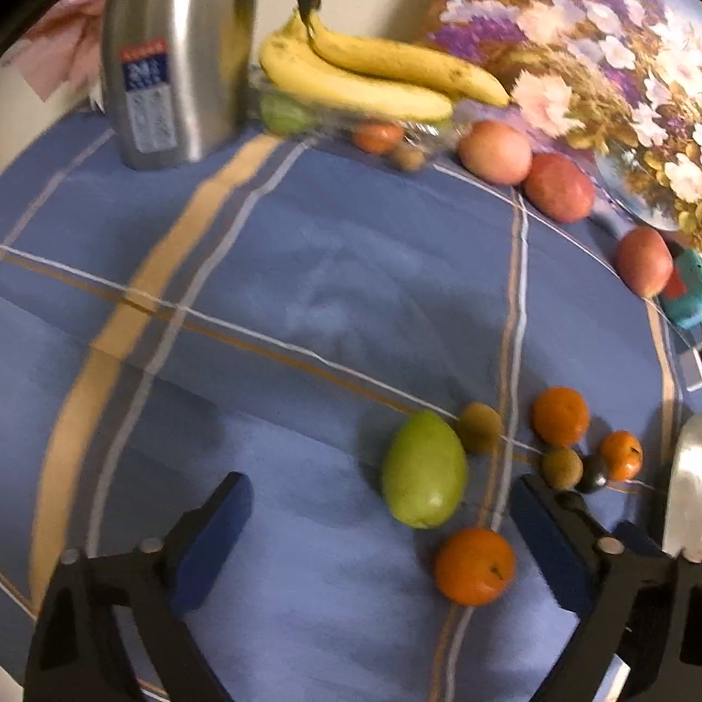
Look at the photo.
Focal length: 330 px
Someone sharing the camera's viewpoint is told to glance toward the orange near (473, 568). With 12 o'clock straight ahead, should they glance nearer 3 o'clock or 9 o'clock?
3 o'clock

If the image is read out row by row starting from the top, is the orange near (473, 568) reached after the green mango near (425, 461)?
yes

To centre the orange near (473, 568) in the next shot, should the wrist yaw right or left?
right

